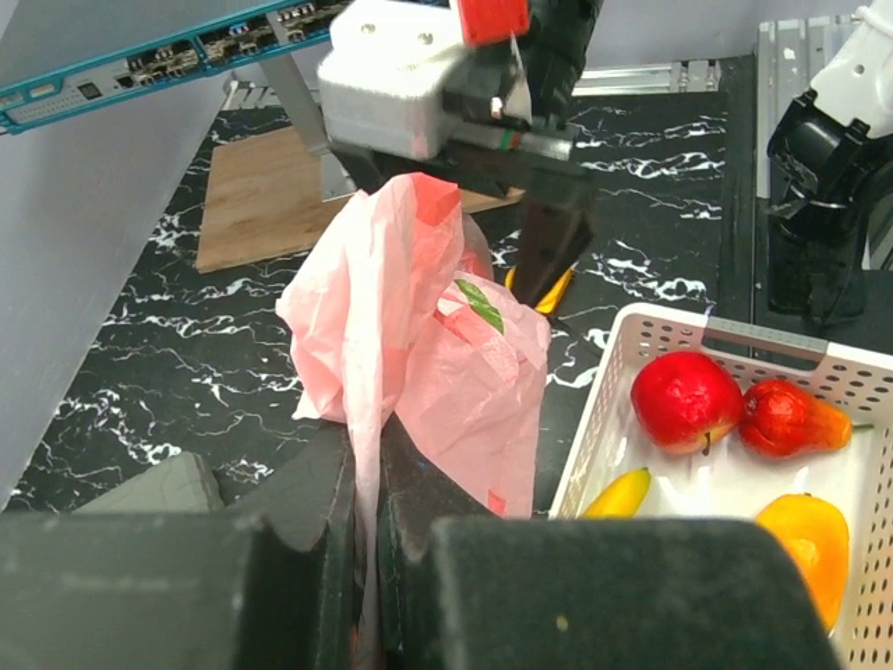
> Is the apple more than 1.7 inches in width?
Yes.
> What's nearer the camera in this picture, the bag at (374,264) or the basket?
Looks like the bag.
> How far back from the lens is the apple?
Its depth is about 17.8 inches.
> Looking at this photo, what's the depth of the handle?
I'd estimate 17.1 inches.
